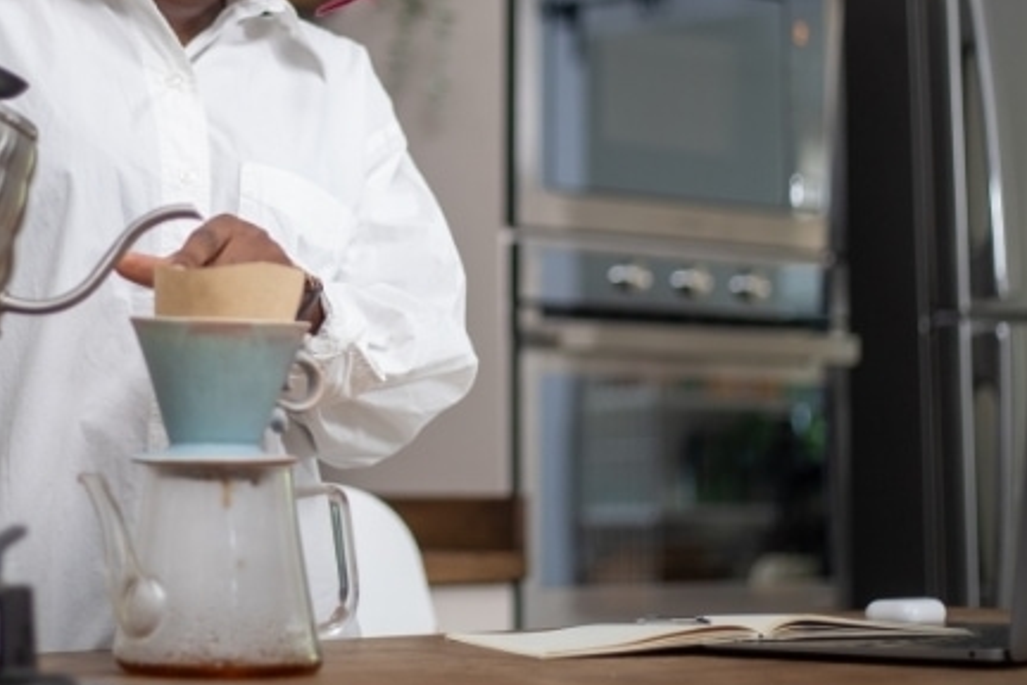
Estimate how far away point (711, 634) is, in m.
1.504
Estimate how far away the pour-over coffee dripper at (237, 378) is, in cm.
118.8
